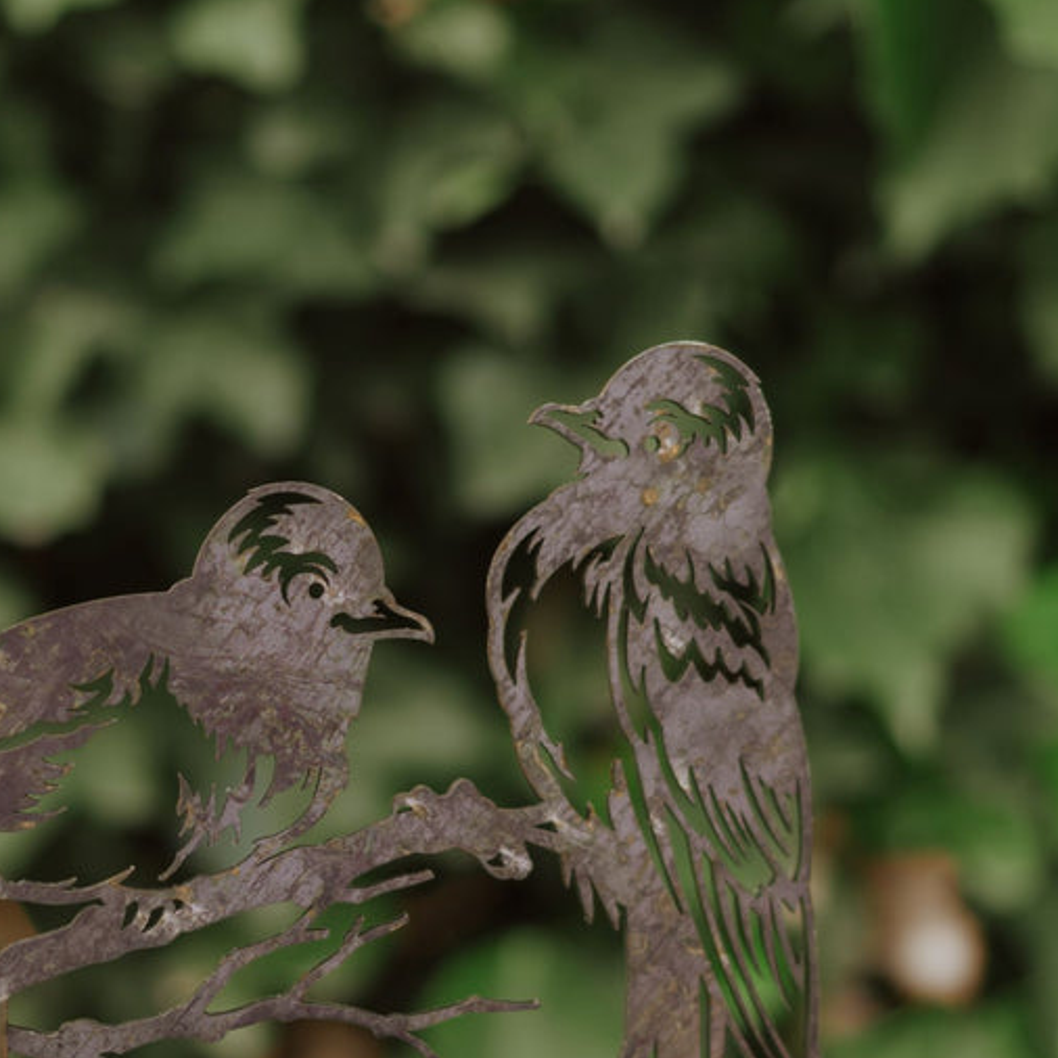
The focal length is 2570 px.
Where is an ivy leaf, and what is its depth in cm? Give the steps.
Position in the image: (912, 586)
Edge pixels: (893, 461), (904, 747)
Span in pixels = sqrt((904 - 893)**2 + (747 - 461)**2) = 286 px
True span ~ 7.6 cm
Depth = focal length * true span / span in pixels = 2570 * 7.6 / 286 = 68.3 cm
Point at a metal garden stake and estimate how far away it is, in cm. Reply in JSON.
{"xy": [277, 728], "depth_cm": 47.0}
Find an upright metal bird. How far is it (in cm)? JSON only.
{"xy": [684, 755], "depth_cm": 48.4}
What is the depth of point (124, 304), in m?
0.693
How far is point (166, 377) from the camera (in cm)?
68.1
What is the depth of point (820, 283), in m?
0.716
